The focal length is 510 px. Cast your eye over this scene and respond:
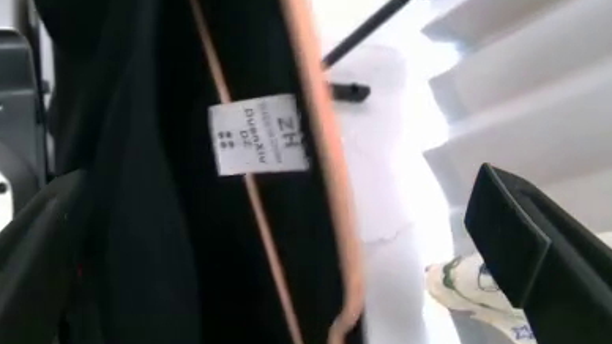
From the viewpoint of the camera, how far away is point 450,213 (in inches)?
51.89

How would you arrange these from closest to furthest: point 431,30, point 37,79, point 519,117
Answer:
point 37,79 < point 519,117 < point 431,30

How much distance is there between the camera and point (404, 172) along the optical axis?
4.367 ft

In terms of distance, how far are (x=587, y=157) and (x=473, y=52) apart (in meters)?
0.401

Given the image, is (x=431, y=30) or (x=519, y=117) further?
(x=431, y=30)

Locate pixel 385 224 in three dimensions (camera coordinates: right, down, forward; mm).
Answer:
(192, 131, 1280)

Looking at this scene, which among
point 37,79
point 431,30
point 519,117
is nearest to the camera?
point 37,79

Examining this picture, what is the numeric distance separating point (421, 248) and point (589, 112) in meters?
0.472

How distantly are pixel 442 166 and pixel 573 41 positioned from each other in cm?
40.2

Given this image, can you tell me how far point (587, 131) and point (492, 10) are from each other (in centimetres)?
39.3

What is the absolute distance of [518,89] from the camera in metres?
1.195

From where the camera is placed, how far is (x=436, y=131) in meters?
1.369

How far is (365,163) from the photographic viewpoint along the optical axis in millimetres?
1299

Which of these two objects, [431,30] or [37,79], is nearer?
[37,79]

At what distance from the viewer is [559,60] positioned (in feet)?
3.645

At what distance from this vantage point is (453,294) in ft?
1.951

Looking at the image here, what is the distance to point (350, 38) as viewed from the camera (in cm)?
99.7

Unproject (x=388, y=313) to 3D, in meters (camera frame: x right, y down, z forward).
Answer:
(0.195, 0.337, 1.231)

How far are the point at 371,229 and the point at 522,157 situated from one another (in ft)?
1.200

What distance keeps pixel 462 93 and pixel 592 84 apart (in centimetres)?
32.8

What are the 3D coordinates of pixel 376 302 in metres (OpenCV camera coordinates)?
(0.163, 0.308, 1.219)

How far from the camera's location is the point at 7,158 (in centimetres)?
31.5
